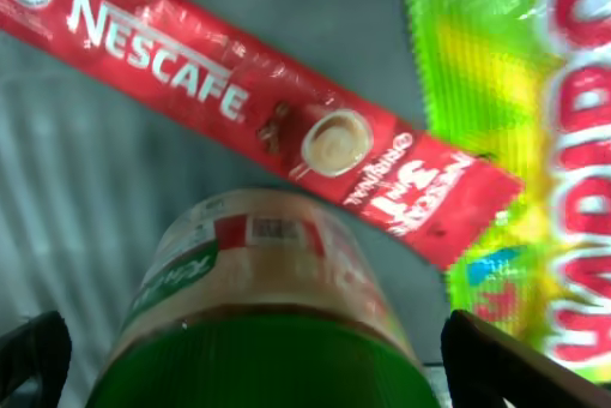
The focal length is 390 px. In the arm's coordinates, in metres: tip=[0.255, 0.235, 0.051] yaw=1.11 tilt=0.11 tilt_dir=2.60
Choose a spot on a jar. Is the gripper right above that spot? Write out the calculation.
Jar: pixel (256, 264)
Where the gripper would land: (255, 261)
Offset right in the image ≈ -0.001 m
Offset up in the image ≈ 0.026 m
Image right, in the arm's axes = (cos(yaw), sin(yaw)) = (cos(1.11), sin(1.11)) = (0.445, 0.896)
Image up, in the arm's axes = (-sin(yaw), cos(yaw)) = (-0.896, 0.445)
Move = offset right × image right + offset up × image up = -0.001 × (0.445, 0.896) + 0.026 × (-0.896, 0.445) = (-0.024, 0.011) m
Goal = tip + move = (0.255, 0.235) + (-0.024, 0.011) = (0.231, 0.246) m
Length of the move = √((-0.024)² + 0.011²) = 0.026 m
Lined up (within 0.02 m)? 0.026 ≥ 0.02, so no
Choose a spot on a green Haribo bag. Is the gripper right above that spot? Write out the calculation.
Green Haribo bag: pixel (564, 157)
Where the gripper would land: (255, 261)
Offset right in the image ≈ 0.077 m
Offset up in the image ≈ 0.040 m
Image right, in the arm's axes = (cos(yaw), sin(yaw)) = (cos(1.11), sin(1.11)) = (0.445, 0.896)
Image up, in the arm's axes = (-sin(yaw), cos(yaw)) = (-0.896, 0.445)
Move = offset right × image right + offset up × image up = 0.077 × (0.445, 0.896) + 0.040 × (-0.896, 0.445) = (-0.002, 0.087) m
Goal = tip + move = (0.255, 0.235) + (-0.002, 0.087) = (0.253, 0.322) m
Length of the move = √((-0.002)² + 0.087²) = 0.087 m
Lined up (within 0.02 m)? 0.087 ≥ 0.02, so no
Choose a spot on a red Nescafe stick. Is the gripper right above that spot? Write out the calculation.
Red Nescafe stick: pixel (223, 96)
Where the gripper would land: (255, 261)
Offset right in the image ≈ -0.010 m
Offset up in the image ≈ 0.053 m
Image right, in the arm's axes = (cos(yaw), sin(yaw)) = (cos(1.11), sin(1.11)) = (0.445, 0.896)
Image up, in the arm's axes = (-sin(yaw), cos(yaw)) = (-0.896, 0.445)
Move = offset right × image right + offset up × image up = -0.010 × (0.445, 0.896) + 0.053 × (-0.896, 0.445) = (-0.052, 0.015) m
Goal = tip + move = (0.255, 0.235) + (-0.052, 0.015) = (0.203, 0.250) m
Length of the move = √((-0.052)² + 0.015²) = 0.054 m
Lined up (within 0.02 m)? 0.054 ≥ 0.02, so no
